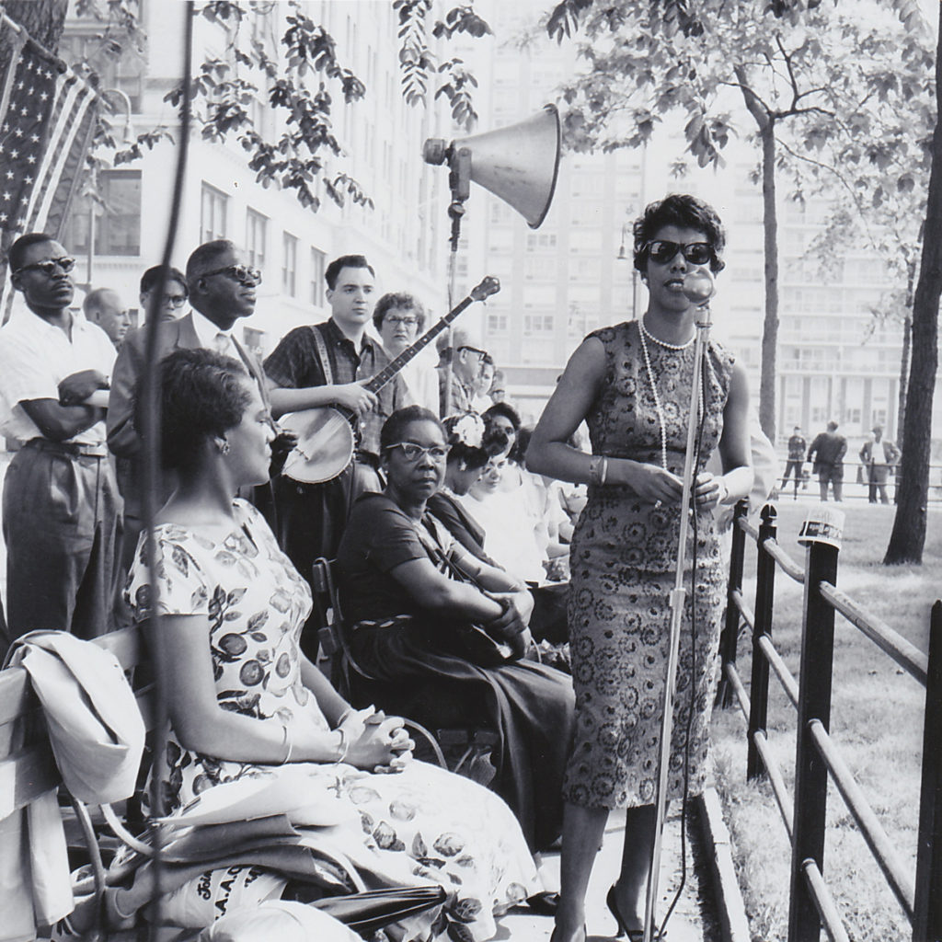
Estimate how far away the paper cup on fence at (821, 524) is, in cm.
264.8
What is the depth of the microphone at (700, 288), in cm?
277.0
